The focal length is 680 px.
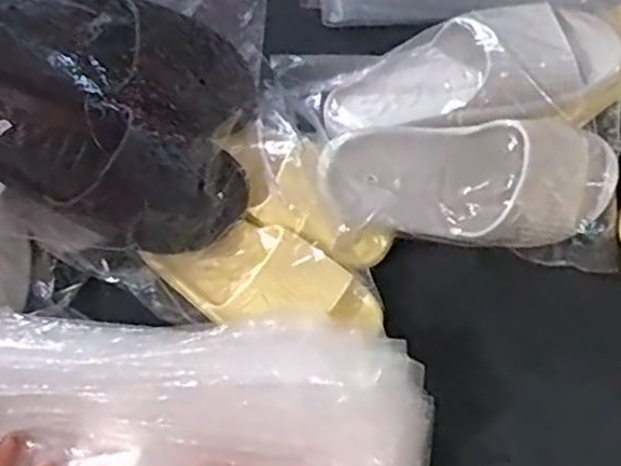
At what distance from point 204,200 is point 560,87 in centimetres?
31.8

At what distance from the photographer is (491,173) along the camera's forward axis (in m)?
0.57

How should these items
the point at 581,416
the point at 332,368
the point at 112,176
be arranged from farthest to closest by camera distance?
the point at 581,416, the point at 112,176, the point at 332,368

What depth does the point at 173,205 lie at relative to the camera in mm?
560

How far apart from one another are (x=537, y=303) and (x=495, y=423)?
111 millimetres

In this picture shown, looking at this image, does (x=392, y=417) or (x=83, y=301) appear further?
(x=83, y=301)

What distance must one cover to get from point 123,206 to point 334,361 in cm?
21.3

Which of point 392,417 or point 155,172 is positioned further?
point 155,172

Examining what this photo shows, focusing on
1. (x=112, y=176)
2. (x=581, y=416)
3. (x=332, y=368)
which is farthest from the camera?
(x=581, y=416)

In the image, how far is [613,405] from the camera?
0.58 m

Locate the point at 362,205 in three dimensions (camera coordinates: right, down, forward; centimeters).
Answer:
(4.4, -2.4, 58.5)

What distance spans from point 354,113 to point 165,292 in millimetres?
251

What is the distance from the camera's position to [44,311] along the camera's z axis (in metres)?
0.58

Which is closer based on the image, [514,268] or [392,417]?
[392,417]

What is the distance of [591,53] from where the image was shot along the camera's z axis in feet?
2.01

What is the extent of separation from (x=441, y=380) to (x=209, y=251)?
0.769 ft

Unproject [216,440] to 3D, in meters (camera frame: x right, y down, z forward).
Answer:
(-0.066, 0.145, 0.471)

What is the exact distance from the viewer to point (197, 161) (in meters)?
0.57

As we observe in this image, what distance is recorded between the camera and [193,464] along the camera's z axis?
48.5 centimetres

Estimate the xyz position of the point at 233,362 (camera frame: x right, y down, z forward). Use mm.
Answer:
(-56, 94, 489)

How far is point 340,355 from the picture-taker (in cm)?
49.2

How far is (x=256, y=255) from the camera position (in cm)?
59.2

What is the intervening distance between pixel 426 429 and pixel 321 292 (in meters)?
0.13
